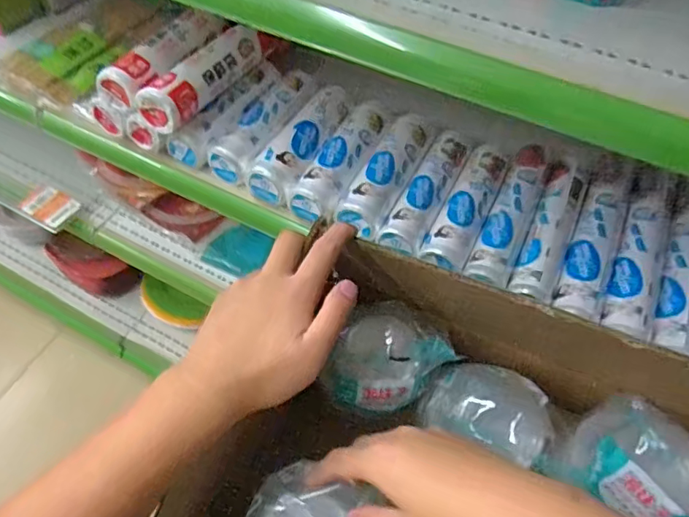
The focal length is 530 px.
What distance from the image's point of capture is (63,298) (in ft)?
5.05

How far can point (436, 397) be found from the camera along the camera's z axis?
1.656ft

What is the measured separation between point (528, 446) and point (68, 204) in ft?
3.11

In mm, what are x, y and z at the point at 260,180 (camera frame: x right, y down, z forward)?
(-104, -97, 652)

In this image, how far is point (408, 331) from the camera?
0.51 metres

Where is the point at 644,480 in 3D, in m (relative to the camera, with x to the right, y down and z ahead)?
(0.242, 0.180, 0.450)

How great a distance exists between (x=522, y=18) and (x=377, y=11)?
11.6 centimetres

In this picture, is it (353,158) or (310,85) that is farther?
(310,85)

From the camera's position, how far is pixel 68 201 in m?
1.03

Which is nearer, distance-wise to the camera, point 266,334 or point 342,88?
point 266,334

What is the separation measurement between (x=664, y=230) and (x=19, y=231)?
5.227 ft

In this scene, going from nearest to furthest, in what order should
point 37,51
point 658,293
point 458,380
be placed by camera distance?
1. point 458,380
2. point 658,293
3. point 37,51

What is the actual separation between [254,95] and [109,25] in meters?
0.33

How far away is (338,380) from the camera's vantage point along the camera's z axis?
477 mm

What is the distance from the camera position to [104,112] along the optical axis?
68.1cm

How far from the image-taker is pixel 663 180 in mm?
716

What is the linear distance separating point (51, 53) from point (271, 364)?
74.0cm

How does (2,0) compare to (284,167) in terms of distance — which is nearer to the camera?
(284,167)

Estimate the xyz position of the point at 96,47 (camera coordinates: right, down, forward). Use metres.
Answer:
(-0.410, -0.348, 0.849)

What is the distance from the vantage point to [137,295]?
4.565ft

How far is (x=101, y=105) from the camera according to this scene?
0.67m

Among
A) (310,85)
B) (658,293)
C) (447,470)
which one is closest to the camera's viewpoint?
(447,470)

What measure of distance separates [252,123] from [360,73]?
7.40 inches
